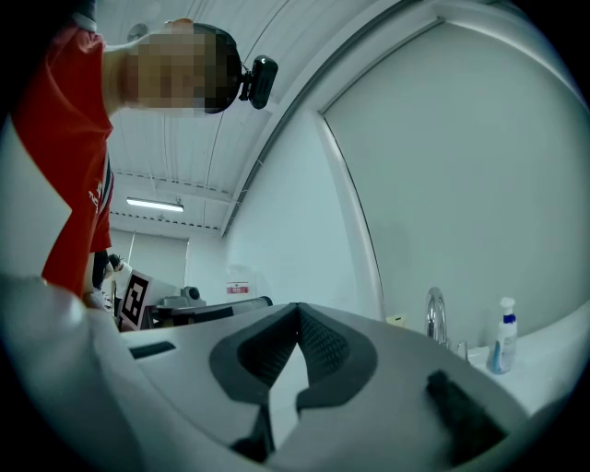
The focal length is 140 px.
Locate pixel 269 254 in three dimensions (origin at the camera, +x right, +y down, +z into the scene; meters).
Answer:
(-0.218, 0.168, 1.147)

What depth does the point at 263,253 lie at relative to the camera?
4.142 feet

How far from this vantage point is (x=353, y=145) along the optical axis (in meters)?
0.76

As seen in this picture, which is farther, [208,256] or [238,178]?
[208,256]

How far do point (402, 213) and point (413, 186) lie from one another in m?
0.13

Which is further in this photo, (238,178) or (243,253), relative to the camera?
(238,178)

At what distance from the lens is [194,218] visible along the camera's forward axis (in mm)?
3162

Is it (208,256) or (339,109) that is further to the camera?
(208,256)

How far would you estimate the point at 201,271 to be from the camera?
3.24 metres

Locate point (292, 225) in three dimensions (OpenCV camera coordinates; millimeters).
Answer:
(-20, -63, 921)

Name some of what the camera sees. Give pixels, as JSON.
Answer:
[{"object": "faucet", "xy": [435, 315]}]

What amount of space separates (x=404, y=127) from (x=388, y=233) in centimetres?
56.1

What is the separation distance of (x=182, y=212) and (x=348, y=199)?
3760mm

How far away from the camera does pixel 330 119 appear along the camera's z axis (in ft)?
3.15

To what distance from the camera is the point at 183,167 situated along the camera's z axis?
173.4cm

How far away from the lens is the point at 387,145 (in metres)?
0.57

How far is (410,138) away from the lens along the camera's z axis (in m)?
0.47

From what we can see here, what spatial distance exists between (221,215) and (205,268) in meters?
1.52
